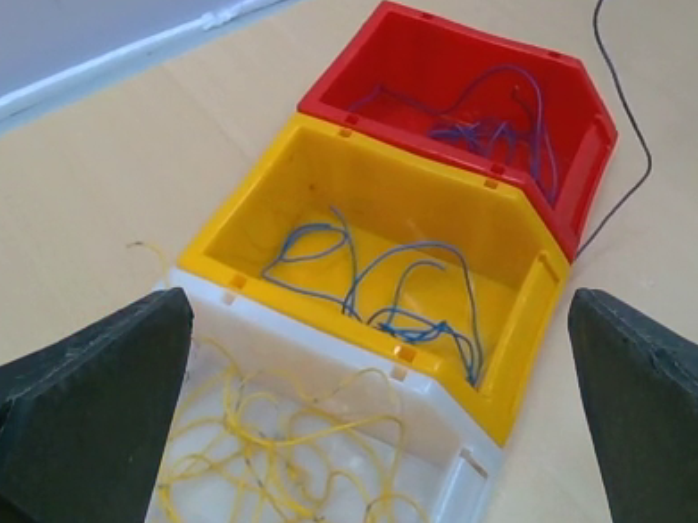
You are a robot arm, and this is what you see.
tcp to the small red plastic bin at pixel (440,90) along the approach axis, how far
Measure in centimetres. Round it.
About 31 cm.
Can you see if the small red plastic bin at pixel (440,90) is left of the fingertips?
no
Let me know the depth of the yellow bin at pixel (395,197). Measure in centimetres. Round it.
Somewhere near 41 cm.
